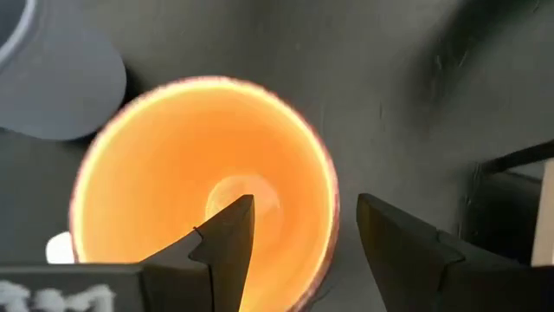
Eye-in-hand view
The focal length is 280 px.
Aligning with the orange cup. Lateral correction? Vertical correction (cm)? Left by 2.8 centimetres / up by 2.6 centimetres
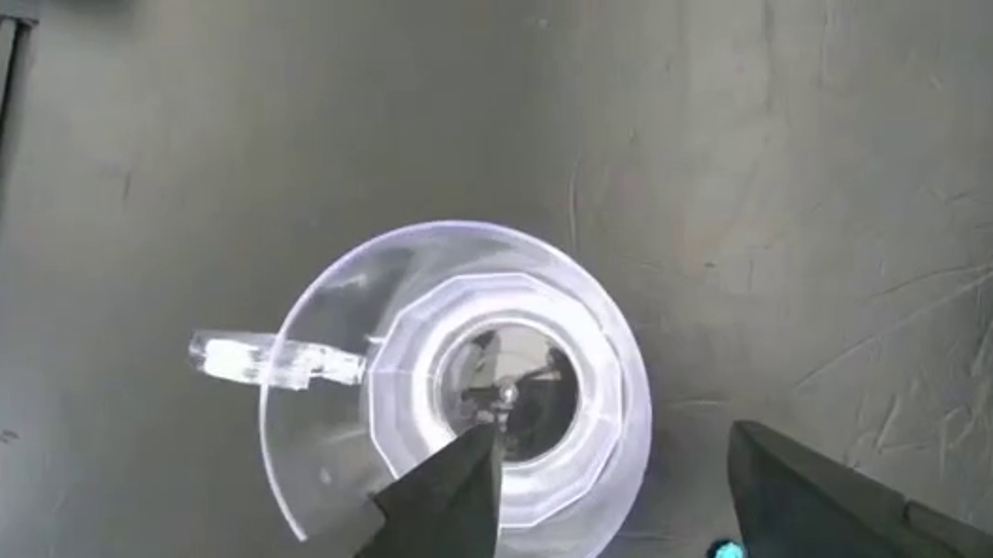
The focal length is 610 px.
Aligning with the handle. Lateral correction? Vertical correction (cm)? Left by 7.7 centimetres / up by 0.9 centimetres
